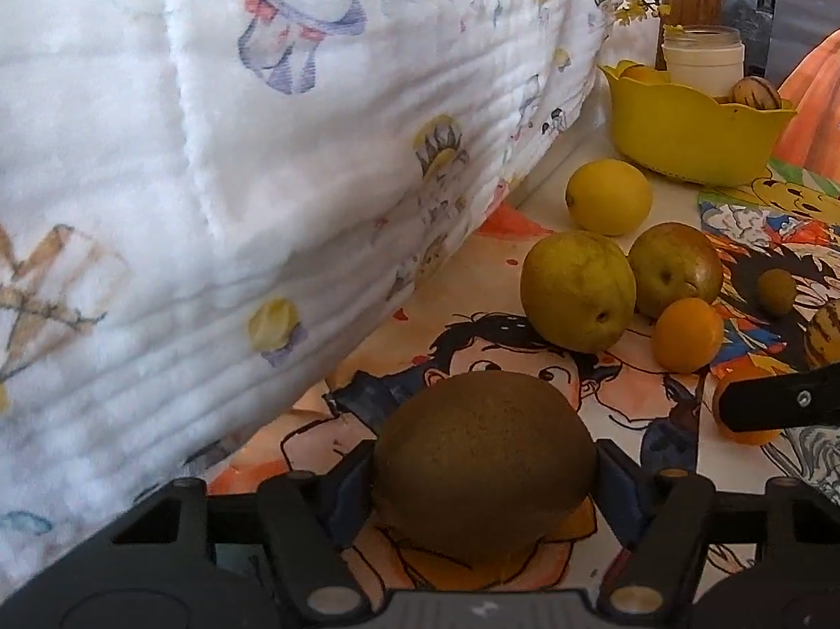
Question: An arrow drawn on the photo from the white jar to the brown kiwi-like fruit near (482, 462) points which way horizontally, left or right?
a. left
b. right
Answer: a

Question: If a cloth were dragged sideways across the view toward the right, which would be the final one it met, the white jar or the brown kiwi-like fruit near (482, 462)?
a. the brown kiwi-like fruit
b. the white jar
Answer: b

